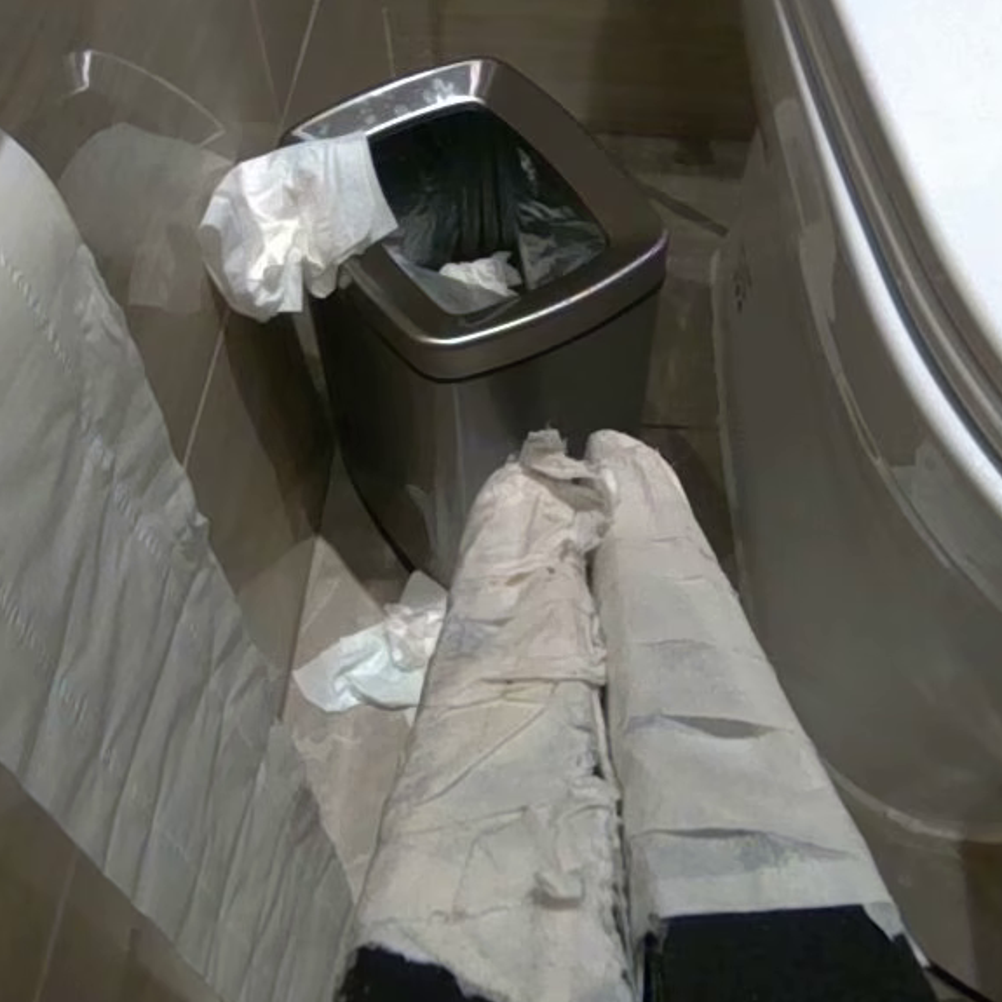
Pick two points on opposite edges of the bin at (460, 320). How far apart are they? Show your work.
True span ≈ 21.3 cm
Edges: (319, 352), (663, 276)
Span in pixels = √((663 − 319)² + (352 − 276)²) = 352 px
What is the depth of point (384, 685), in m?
0.82
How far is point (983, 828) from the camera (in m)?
0.73
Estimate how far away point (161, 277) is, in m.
0.54
